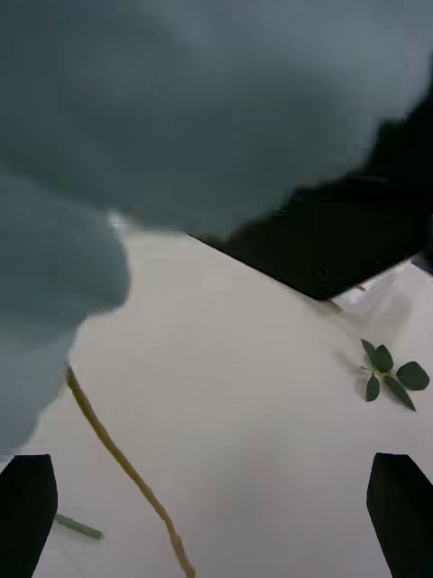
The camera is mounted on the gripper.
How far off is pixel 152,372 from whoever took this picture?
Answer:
Somewhere near 41 cm.
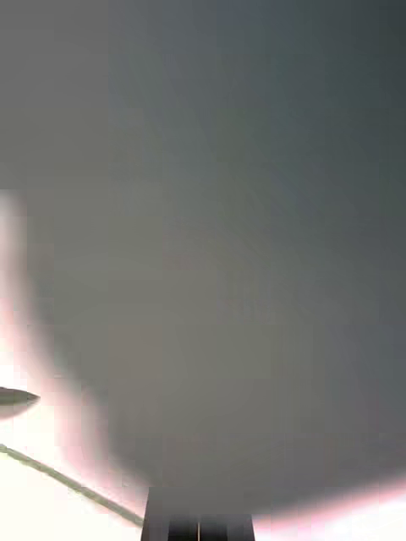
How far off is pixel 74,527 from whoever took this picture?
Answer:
Somewhere near 25 cm.
